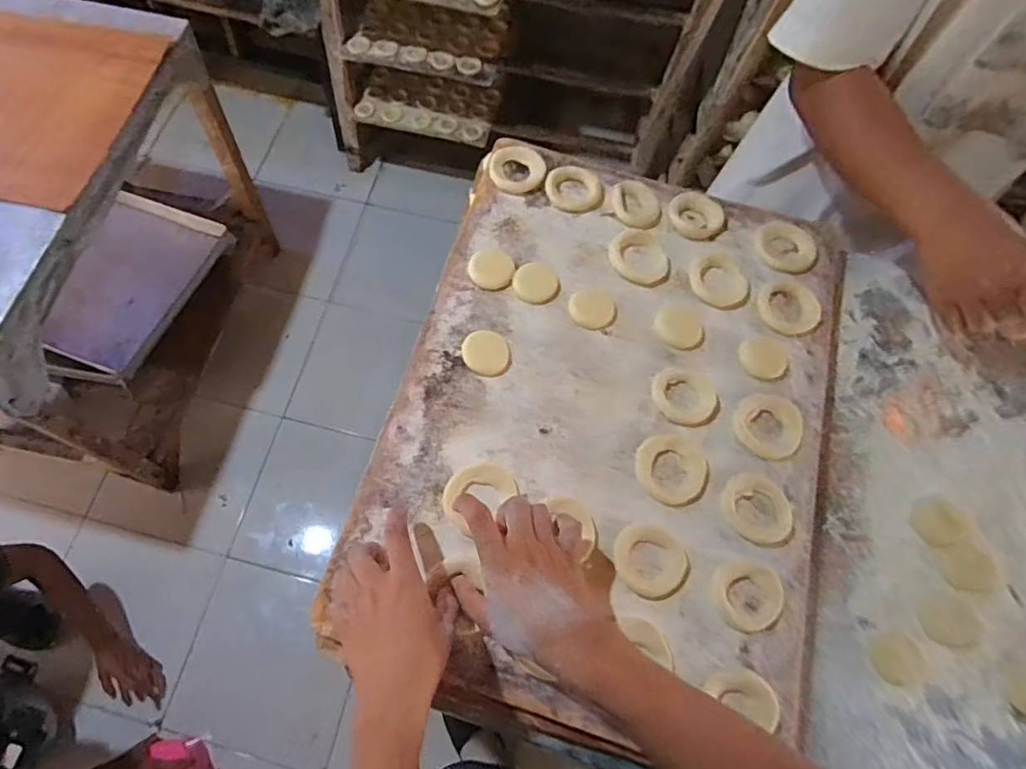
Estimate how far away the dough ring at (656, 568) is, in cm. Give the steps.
Endpoints: (613, 562), (689, 562)
Physical size ≈ 7.0 cm
Size in pixels = 689 - 613 = 76 px
Focal length ≈ 560 px
Distance from the camera = focal length * physical size / size in pixels = 560 * 7.0 / 76 = 51.6 cm
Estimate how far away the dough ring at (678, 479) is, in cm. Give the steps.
Endpoints: (634, 470), (708, 470)
Physical size ≈ 7.3 cm
Size in pixels = 708 - 634 = 74 px
Distance from the camera = focal length * physical size / size in pixels = 560 * 7.3 / 74 = 55.2 cm
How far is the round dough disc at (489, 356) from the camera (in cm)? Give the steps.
Endpoints: (460, 353), (511, 353)
Physical size ≈ 5.4 cm
Size in pixels = 511 - 460 = 51 px
Distance from the camera = focal length * physical size / size in pixels = 560 * 5.4 / 51 = 59.3 cm
